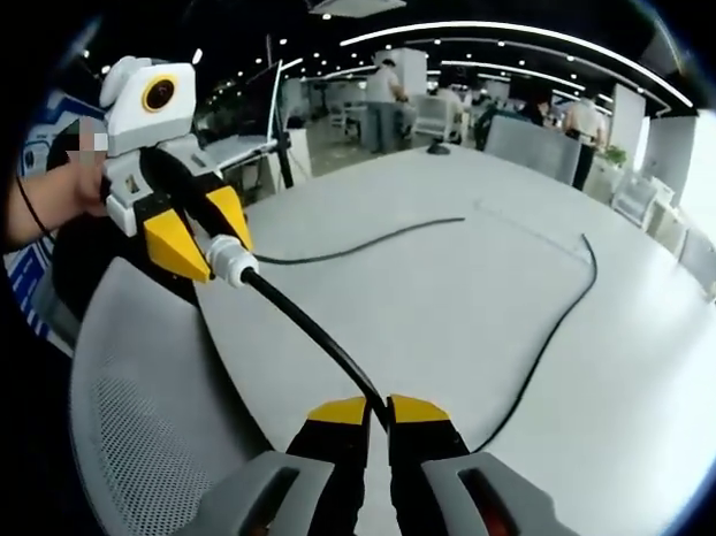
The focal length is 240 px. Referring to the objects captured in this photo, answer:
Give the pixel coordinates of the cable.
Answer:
(301, 319)

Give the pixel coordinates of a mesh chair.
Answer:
[152,419]

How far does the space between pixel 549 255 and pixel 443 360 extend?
1.068ft

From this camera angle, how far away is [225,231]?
135 mm

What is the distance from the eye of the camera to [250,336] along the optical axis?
11.40 inches

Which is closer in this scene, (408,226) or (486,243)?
(486,243)

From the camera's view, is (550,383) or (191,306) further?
(191,306)

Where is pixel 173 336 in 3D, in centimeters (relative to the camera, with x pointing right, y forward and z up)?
(-25.7, 25.6, -9.0)

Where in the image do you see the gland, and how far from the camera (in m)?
[226,258], 0.114 m

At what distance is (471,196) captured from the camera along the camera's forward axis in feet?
1.85

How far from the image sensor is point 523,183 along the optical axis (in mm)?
658

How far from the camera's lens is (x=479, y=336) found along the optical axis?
0.26 metres

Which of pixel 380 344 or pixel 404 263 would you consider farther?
pixel 404 263

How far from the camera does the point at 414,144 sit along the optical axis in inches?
114.49

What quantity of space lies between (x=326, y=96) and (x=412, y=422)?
18.949 feet

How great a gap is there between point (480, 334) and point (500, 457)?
152 millimetres

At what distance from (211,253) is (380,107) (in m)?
3.74

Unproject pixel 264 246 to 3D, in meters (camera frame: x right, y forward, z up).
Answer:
(-0.182, 0.447, 0.042)

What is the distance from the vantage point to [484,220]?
1.525 feet

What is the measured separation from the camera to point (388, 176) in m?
0.68
